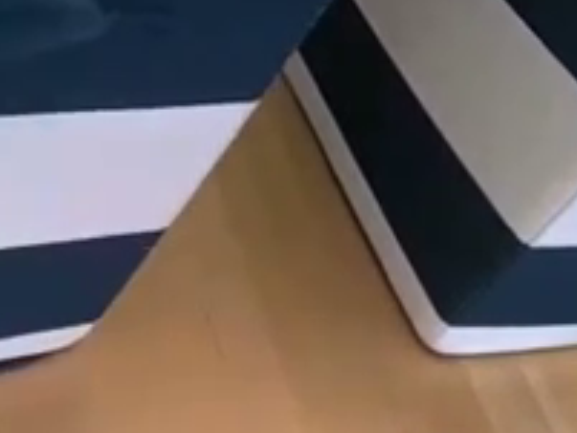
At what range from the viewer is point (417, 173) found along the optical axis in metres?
0.46

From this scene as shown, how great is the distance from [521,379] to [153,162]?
284 millimetres

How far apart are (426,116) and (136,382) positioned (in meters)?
0.18

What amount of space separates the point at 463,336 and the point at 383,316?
0.04 metres

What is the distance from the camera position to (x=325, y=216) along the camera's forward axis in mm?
508

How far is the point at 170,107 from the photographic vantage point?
0.786 feet

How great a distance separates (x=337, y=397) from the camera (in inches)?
16.94

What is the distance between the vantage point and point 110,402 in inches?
14.98

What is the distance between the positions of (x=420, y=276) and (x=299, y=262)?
58 mm

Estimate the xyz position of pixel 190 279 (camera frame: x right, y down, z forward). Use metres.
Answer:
(-0.047, 0.030, 0.444)

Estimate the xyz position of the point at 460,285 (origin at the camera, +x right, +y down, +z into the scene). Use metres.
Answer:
(0.074, 0.032, 0.438)

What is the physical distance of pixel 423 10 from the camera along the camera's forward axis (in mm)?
440

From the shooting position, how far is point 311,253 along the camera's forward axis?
0.49 meters

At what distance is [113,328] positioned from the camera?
408 mm

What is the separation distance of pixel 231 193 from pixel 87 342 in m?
0.13

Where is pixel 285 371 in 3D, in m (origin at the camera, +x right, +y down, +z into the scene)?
(-0.002, 0.071, 0.429)

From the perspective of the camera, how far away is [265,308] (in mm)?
450

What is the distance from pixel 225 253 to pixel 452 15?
5.75 inches
